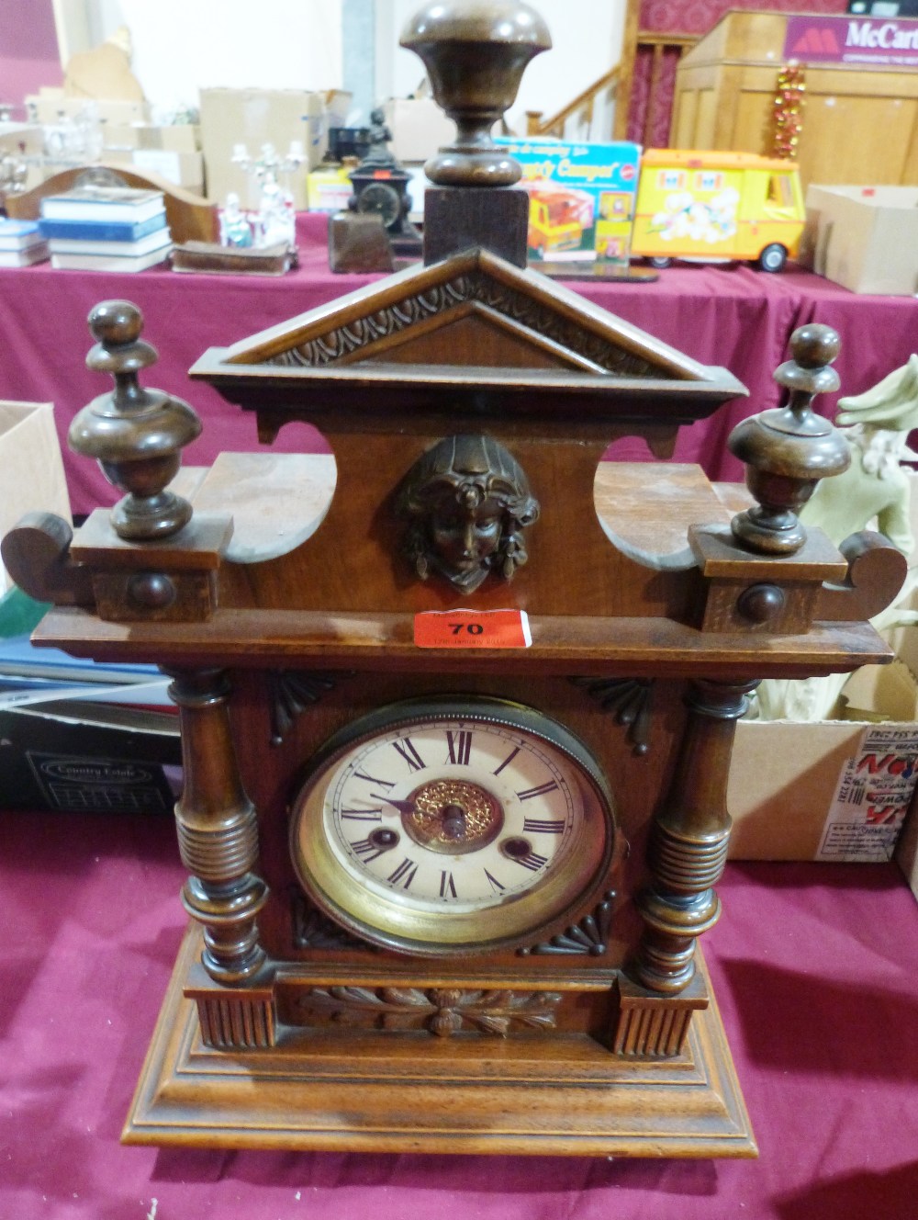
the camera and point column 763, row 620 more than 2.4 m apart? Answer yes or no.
no

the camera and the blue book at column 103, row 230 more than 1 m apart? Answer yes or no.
yes

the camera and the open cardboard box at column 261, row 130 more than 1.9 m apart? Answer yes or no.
yes

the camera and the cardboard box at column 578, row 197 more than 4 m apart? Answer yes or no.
no

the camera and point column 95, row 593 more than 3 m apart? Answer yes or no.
no

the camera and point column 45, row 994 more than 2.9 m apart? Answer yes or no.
no

